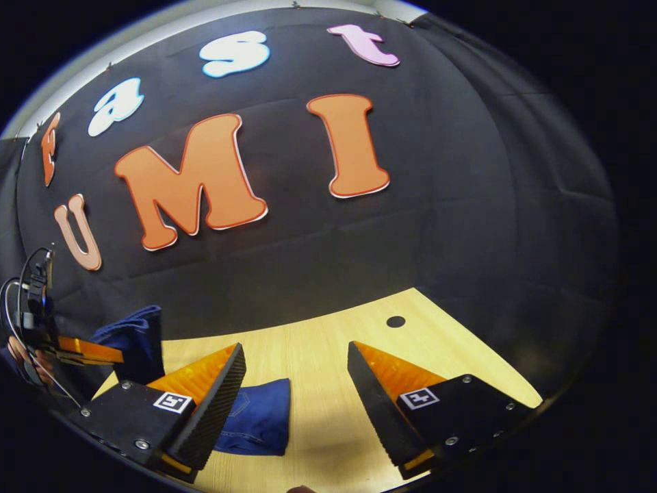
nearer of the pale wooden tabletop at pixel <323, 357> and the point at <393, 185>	the pale wooden tabletop at pixel <323, 357>
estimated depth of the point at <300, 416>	305 mm
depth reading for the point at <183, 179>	455 mm
